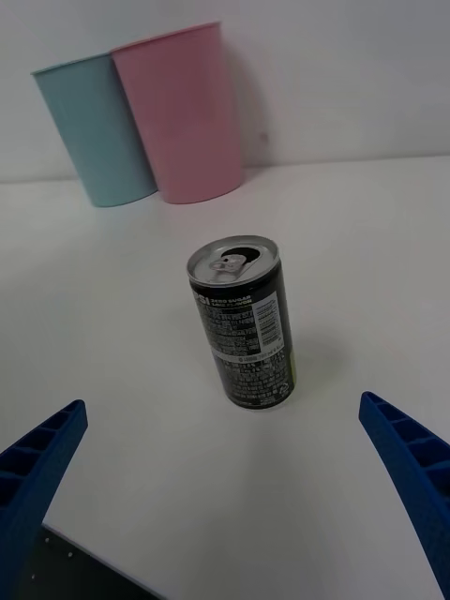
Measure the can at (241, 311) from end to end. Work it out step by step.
Physical span ≈ 11.1 cm
Endpoints: (228, 237), (260, 408)
Apparent span = sqrt((260 - 228)^2 + (408 - 237)^2) = 174 px
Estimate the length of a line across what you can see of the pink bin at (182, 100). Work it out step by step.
Physical span ≈ 14.5 cm
Endpoints: (139, 129), (233, 104)
Apparent span = sqrt((233 - 139)^2 + (129 - 104)^2) = 97 px
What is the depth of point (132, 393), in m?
0.279
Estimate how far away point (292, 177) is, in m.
0.583
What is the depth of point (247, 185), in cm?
60.0
